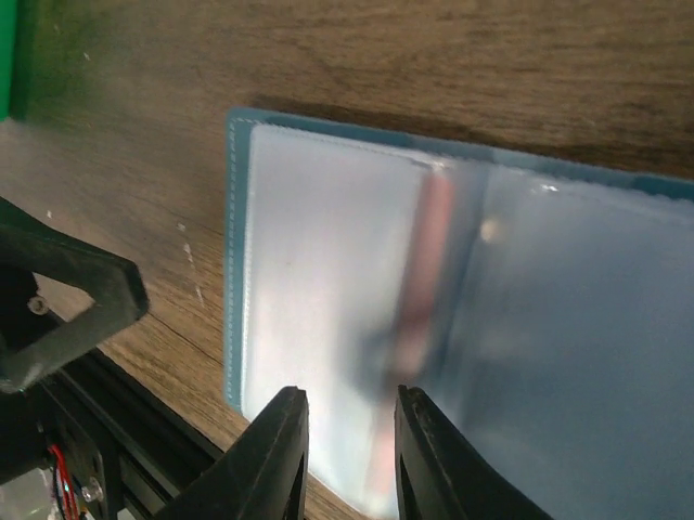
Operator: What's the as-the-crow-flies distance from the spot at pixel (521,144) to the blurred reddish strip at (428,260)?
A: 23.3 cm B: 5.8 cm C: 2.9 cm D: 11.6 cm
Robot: C
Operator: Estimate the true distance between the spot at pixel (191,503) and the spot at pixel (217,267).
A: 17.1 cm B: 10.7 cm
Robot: B
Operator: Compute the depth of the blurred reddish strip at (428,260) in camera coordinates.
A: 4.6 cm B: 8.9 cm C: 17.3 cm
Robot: B
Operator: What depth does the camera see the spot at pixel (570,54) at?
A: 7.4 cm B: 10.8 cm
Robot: A
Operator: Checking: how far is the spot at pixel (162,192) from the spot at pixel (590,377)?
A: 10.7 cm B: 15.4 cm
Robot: B
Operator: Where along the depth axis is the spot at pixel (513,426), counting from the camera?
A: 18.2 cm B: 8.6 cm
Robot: B
